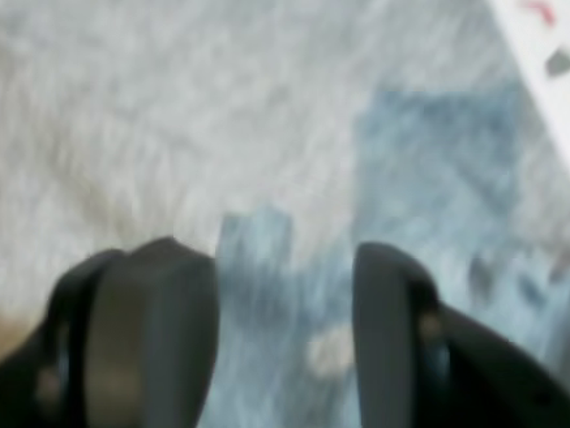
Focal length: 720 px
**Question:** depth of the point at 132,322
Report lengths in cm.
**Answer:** 8.4cm

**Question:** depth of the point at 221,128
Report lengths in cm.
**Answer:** 19.8cm

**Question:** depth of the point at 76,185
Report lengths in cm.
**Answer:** 18.7cm

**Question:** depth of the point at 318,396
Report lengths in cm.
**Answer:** 18.5cm

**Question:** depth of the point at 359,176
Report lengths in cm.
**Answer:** 19.8cm

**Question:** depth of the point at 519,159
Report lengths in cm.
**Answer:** 20.3cm

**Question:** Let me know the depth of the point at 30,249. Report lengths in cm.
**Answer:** 18.3cm

